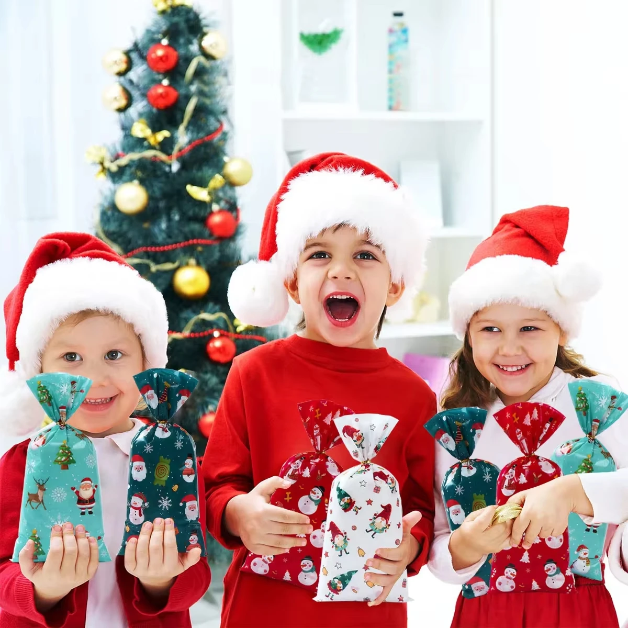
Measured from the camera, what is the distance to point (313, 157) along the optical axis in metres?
1.55

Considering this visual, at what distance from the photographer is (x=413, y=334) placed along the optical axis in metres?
3.38

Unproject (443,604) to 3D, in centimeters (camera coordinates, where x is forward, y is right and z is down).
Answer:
(258, 44, 99)

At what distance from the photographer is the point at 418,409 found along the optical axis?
1.42 meters

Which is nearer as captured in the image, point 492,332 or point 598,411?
point 598,411

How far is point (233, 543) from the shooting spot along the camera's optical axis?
50.9 inches

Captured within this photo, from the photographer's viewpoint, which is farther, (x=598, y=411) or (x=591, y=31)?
(x=591, y=31)

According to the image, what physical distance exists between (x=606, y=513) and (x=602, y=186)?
6.83ft

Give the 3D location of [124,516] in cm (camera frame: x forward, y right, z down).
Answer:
(125, -31, 33)

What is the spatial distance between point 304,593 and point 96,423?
47 centimetres

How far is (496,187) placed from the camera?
3590mm

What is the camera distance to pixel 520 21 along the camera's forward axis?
133 inches

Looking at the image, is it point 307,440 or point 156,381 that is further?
point 307,440

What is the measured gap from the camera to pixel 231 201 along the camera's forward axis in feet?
8.69

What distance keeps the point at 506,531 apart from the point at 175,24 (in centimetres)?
210

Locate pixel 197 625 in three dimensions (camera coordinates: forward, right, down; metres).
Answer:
(2.59, -0.40, 1.07)

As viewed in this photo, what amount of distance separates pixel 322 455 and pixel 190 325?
145cm

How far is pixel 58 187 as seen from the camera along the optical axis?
317cm

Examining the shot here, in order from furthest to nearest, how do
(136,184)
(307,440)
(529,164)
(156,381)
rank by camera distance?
1. (529,164)
2. (136,184)
3. (307,440)
4. (156,381)

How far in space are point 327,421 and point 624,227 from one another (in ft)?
6.85

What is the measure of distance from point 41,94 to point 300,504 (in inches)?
98.0

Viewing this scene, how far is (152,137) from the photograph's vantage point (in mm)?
2562

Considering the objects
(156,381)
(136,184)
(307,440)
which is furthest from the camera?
(136,184)
